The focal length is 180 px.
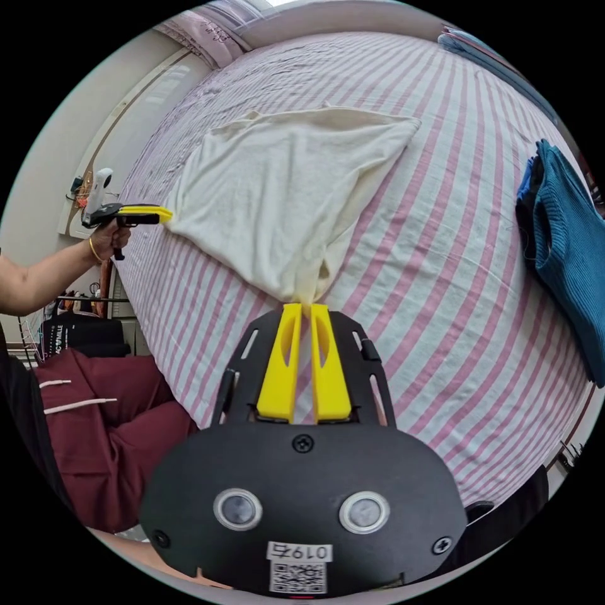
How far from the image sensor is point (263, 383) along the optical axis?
68mm

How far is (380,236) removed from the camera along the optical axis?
163mm

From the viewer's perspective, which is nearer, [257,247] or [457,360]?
[457,360]

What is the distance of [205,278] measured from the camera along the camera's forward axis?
0.829 ft

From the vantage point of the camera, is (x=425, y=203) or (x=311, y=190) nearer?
(x=425, y=203)

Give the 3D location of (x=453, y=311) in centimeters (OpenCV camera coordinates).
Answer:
(14.0, 0.4, 13.1)

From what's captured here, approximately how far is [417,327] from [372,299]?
5.2 cm

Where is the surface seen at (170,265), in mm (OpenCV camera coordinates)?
(-285, -88, 304)

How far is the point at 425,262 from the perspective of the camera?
145mm

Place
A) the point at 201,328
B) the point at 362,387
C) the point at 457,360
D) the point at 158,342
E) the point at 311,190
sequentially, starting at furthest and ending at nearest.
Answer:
the point at 158,342 → the point at 201,328 → the point at 311,190 → the point at 457,360 → the point at 362,387

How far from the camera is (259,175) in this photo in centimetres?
22.5

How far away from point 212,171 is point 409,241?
389mm

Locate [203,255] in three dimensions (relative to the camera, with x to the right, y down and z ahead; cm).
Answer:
(-16.9, -8.5, 25.8)

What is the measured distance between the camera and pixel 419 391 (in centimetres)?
14.0

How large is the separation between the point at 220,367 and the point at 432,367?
0.878 feet

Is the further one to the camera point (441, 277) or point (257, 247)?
point (257, 247)

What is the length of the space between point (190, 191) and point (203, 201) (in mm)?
93

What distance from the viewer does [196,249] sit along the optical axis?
267 mm

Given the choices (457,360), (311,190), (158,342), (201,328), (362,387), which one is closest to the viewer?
(362,387)

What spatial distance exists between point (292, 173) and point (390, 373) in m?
0.274

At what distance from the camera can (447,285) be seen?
13.5cm

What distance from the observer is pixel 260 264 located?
203 millimetres
